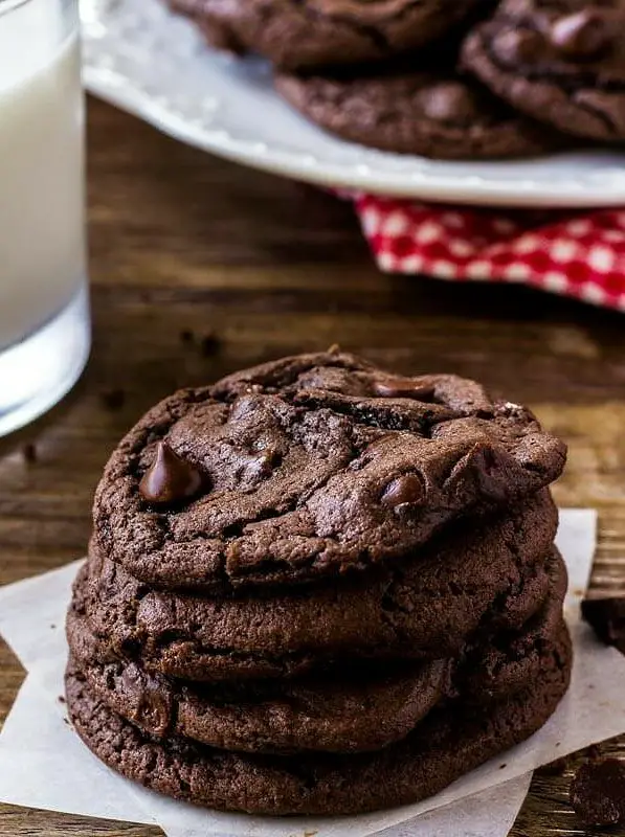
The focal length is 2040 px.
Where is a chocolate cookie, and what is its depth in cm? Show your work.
Location: (321, 773)
Opposite edges: (104, 761), (552, 710)
Apparent size = sqrt((552 - 104)**2 + (761 - 710)**2) = 451 px
True size ~ 7.0 cm
Distance from the camera = focal length * true size / apparent size = 2040 * 7.0 / 451 = 31.7 cm
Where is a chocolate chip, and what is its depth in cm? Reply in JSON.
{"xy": [170, 478], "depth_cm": 32.0}
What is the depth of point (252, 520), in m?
0.312
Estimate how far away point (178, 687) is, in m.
0.318
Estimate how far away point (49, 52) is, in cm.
38.8
